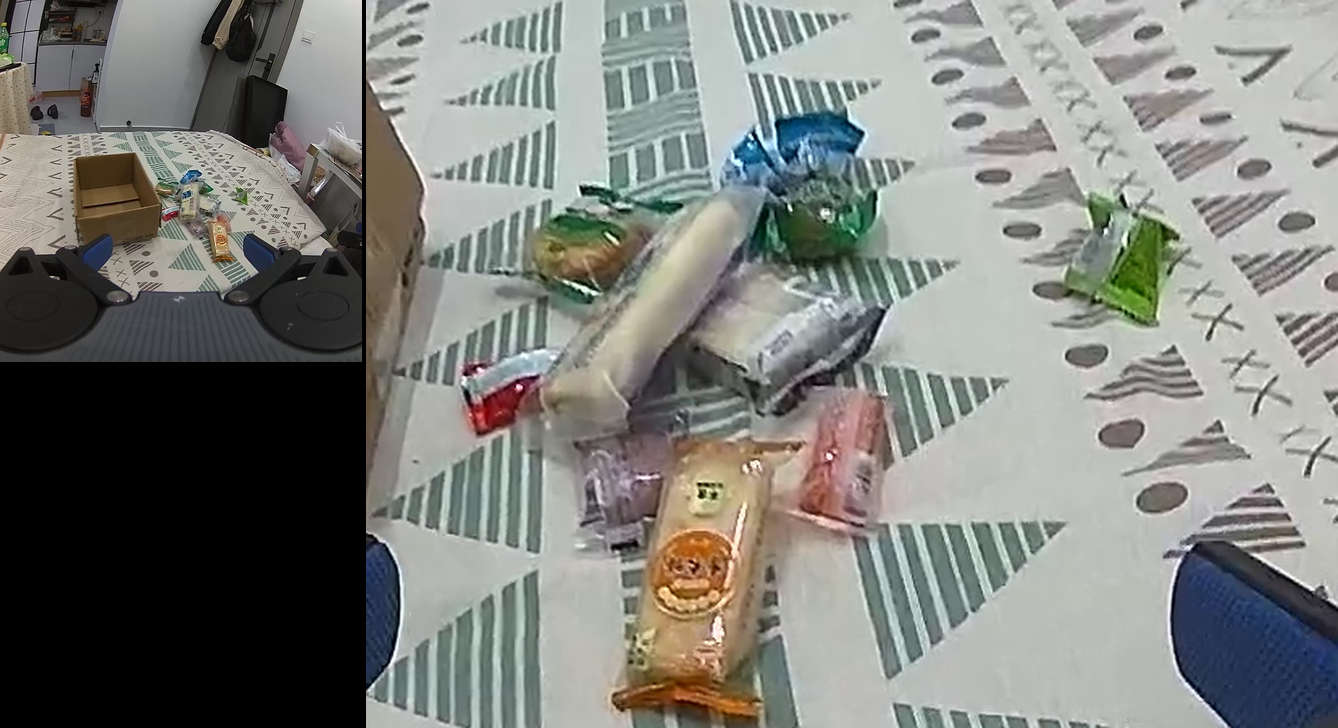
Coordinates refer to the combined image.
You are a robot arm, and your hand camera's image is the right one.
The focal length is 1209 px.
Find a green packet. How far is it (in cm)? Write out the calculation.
Pixel: (1129, 258)
Edges: (1103, 308), (1139, 204)
Span in pixels = sqrt((1139 - 1103)**2 + (308 - 204)**2) = 110 px
Actual span ~ 4.6 cm
Distance = focal length * actual span / span in pixels = 1209 * 4.6 / 110 = 50.6 cm
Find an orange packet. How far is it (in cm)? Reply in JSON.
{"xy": [700, 581], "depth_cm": 38.6}
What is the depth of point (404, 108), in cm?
73.1
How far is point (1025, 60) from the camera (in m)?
0.670
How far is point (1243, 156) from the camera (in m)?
0.567
